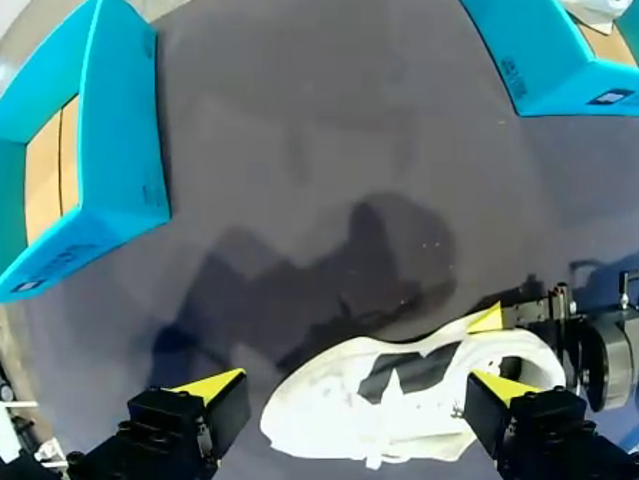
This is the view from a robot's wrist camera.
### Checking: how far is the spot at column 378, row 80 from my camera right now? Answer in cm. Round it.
29 cm

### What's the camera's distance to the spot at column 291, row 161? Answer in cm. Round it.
30 cm

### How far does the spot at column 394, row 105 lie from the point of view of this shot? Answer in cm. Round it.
29 cm

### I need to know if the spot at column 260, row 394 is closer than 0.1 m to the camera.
nope

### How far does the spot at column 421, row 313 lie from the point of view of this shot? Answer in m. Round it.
0.29 m

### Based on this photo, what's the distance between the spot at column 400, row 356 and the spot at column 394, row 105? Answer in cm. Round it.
25 cm

